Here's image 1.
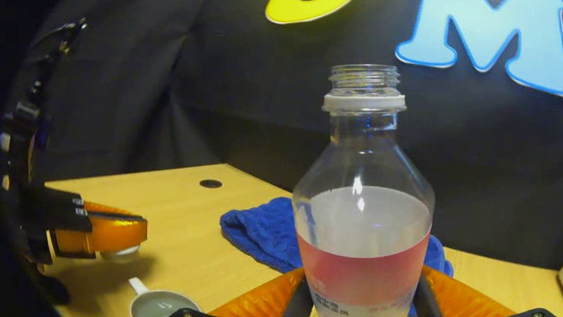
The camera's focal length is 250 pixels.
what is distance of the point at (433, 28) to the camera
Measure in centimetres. Relative to the camera, the point at (433, 28) sits at a depth of 34.1 centimetres.
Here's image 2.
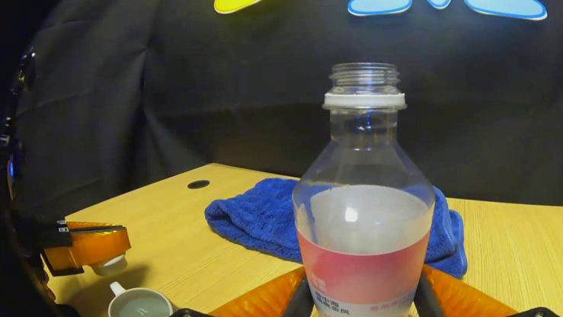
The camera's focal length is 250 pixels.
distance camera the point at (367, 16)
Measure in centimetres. The point at (367, 16) has a depth from the camera of 34.8 centimetres.
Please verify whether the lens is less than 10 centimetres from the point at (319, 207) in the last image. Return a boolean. True
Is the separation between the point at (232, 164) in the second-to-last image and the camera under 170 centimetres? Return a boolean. True
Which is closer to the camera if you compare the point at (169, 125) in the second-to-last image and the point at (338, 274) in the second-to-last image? Of the point at (169, 125) in the second-to-last image and the point at (338, 274) in the second-to-last image, the lower depth value goes to the point at (338, 274) in the second-to-last image.
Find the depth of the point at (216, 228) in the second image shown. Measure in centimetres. The picture puts the point at (216, 228) in the second image shown at a depth of 34.2 centimetres.
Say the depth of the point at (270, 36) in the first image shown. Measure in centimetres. The estimated depth of the point at (270, 36) in the first image shown from the camera is 60.7 centimetres.
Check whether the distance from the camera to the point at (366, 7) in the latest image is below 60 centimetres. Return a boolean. True
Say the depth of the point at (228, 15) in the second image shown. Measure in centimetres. The scene depth at the point at (228, 15) in the second image shown is 55.2 centimetres.
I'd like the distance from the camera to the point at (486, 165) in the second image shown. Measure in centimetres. The distance between the lens and the point at (486, 165) in the second image shown is 29.2 centimetres.
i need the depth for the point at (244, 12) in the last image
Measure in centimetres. The point at (244, 12) in the last image is at a depth of 51.9 centimetres.
